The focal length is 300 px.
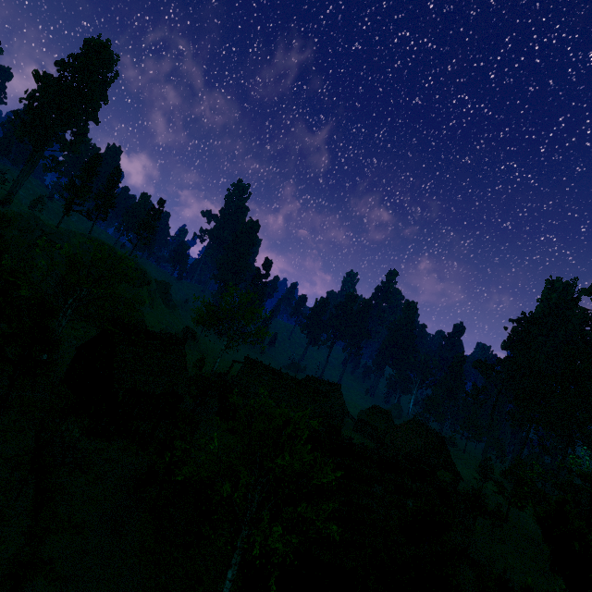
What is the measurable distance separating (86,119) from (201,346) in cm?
5883

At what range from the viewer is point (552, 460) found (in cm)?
7300

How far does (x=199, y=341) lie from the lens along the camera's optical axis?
73.9m

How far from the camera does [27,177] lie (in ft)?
211

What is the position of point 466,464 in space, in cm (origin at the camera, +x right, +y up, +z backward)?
(3809, -3768, -6606)

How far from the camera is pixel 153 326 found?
2453 inches

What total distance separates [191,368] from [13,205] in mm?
66648

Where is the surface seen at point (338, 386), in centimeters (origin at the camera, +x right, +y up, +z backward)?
(951, -2038, -6688)

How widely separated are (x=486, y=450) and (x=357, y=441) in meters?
32.3

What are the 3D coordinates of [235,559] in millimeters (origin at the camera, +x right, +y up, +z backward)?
(-2752, -11954, -13445)

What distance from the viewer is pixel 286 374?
41625 mm

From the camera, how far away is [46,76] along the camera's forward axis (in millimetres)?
58031

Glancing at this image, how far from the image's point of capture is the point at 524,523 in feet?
144

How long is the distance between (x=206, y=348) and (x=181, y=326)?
9.83 metres

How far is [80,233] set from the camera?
197ft

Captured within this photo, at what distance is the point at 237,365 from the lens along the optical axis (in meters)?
71.8
